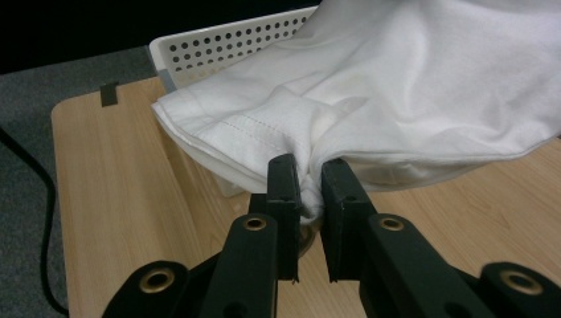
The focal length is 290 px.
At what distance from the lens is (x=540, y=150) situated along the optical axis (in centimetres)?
37.8

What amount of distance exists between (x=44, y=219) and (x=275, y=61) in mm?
1116

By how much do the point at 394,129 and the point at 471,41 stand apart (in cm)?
7.2

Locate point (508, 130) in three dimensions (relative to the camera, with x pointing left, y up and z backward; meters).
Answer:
(-0.102, 0.013, -0.126)

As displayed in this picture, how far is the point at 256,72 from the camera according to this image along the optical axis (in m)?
0.172

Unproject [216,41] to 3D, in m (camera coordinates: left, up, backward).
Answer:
(0.084, 0.158, -0.384)

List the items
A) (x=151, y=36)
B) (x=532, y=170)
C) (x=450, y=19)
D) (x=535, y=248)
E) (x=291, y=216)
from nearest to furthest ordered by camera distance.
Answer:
(x=291, y=216) → (x=450, y=19) → (x=535, y=248) → (x=532, y=170) → (x=151, y=36)

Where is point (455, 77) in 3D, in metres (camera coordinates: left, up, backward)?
(-0.090, 0.042, -0.146)

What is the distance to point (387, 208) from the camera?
31.2 cm

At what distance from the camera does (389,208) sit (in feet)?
1.024

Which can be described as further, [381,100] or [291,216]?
[381,100]

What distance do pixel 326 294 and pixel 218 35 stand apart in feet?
1.099

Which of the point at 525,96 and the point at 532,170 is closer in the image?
the point at 525,96

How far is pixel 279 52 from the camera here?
18.1 cm

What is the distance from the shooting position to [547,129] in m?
0.122

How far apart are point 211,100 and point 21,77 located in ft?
5.648

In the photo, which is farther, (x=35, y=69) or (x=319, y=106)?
(x=35, y=69)

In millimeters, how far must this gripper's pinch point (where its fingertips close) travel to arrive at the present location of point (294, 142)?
15

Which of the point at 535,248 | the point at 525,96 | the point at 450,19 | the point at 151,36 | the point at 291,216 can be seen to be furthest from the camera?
the point at 151,36

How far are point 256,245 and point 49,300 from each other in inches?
39.86

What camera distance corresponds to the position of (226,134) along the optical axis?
0.124 m

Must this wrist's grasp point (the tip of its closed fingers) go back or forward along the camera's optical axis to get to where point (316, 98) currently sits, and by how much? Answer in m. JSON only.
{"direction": "forward", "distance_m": 0.033}

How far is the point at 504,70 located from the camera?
137 mm

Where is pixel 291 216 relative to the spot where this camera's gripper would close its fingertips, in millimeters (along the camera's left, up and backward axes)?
(6, -7, 34)

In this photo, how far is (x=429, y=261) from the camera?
0.190 ft

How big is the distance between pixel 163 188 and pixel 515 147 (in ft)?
0.987

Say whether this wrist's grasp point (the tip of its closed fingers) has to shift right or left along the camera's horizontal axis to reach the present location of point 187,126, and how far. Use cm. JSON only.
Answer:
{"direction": "left", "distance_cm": 5.4}
